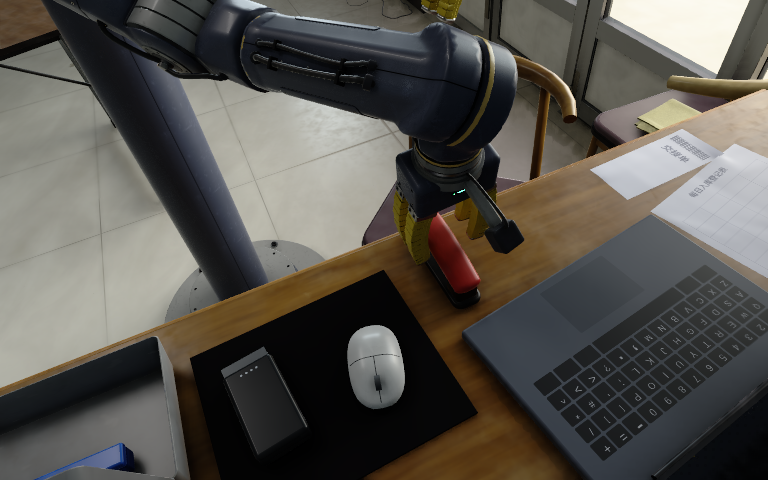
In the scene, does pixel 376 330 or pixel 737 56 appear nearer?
pixel 376 330

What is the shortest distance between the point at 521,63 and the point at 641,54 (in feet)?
2.699

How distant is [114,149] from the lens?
2.239 meters

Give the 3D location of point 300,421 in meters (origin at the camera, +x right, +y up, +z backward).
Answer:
(-0.084, -0.183, -0.505)

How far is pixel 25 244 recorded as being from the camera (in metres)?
1.882

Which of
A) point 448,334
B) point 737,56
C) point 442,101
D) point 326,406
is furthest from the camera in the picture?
point 737,56

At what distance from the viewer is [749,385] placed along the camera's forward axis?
500 mm

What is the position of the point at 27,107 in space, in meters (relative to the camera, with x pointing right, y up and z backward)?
(-1.820, 0.677, -2.565)

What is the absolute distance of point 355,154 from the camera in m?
2.047

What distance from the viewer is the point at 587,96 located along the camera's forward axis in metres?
1.972

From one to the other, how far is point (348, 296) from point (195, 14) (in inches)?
14.17

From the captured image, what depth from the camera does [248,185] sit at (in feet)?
6.507

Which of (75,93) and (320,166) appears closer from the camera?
(320,166)

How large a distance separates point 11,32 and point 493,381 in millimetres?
1623

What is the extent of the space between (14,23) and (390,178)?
125.3cm

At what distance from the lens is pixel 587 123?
201.3cm

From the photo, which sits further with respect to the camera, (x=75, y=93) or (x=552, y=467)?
(x=75, y=93)

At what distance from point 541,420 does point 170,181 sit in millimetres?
880

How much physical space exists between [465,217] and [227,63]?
1.053 feet

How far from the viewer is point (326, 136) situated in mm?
2148

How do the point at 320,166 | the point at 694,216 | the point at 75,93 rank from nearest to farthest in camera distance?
the point at 694,216, the point at 320,166, the point at 75,93

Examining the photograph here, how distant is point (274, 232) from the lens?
5.893ft

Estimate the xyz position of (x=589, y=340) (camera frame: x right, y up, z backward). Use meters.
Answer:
(0.225, -0.110, -0.550)
